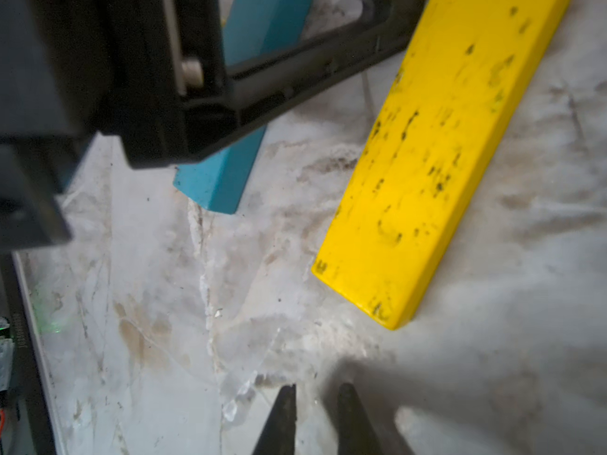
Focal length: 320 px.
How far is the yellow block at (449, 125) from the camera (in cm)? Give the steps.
Real size ≈ 3.0 cm
Edge pixels: (388, 95), (495, 148)
Size in pixels = √((495 − 388)² + (148 − 95)²) = 119 px
Depth = focal length × real size ÷ size in pixels = 320 × 3.0 ÷ 119 = 8.1 cm
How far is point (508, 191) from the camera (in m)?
0.082
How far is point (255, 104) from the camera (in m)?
0.082
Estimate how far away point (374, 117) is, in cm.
10.5
